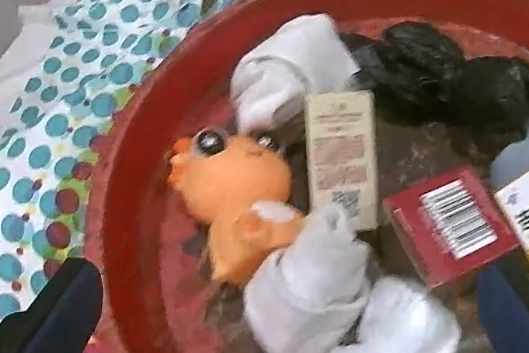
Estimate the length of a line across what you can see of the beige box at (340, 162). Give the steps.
Actual size ≈ 3.1 cm
Endpoints: (307, 164), (377, 160)
Size in pixels = √((377 - 307)² + (164 - 160)²) = 70 px
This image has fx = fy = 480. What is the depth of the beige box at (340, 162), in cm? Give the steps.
Depth = focal length · actual size / size in pixels = 480 · 3.1 / 70 = 21.3 cm
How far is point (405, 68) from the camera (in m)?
0.273
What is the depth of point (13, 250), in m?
0.353
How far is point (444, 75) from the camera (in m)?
0.256
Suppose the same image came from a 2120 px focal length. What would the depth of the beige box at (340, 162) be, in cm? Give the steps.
Depth = focal length · actual size / size in pixels = 2120 · 3.1 / 70 = 93.9 cm
